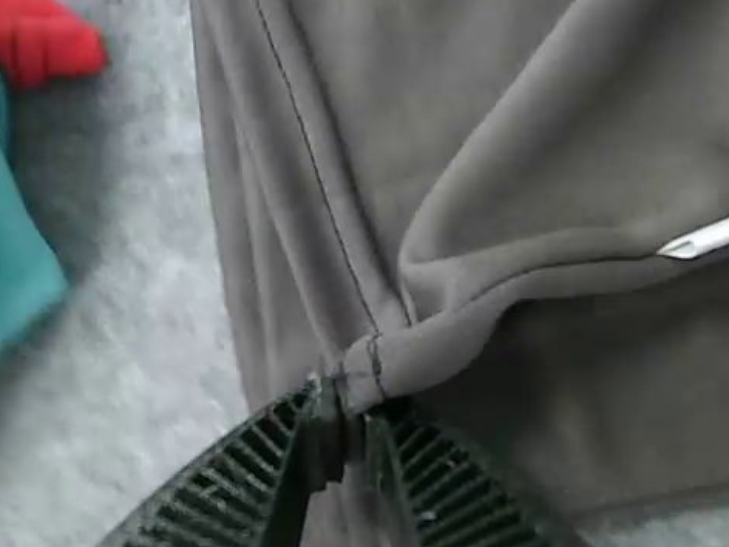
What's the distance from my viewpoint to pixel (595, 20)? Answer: 0.129m
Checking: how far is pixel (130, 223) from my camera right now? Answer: 0.166m
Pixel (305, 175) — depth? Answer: 0.146m
